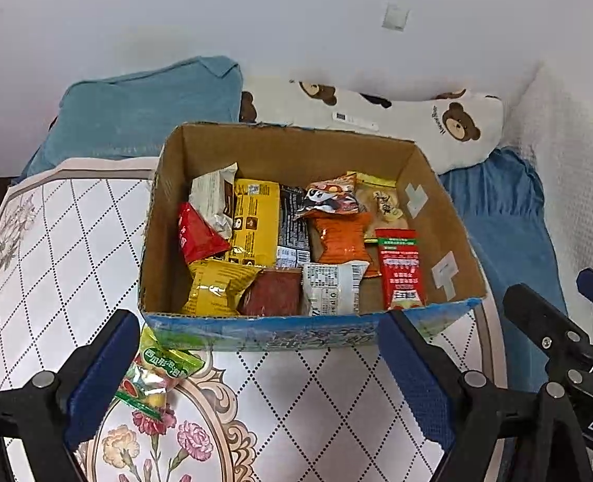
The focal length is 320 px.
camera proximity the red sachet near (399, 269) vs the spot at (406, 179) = The red sachet near (399, 269)
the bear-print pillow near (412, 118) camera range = 100.2 cm
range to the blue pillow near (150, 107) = 91.0 cm
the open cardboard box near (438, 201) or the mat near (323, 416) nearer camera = The mat
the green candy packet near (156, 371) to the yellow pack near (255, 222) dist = 20.0 cm
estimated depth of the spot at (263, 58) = 96.4 cm
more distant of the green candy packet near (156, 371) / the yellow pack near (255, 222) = The yellow pack
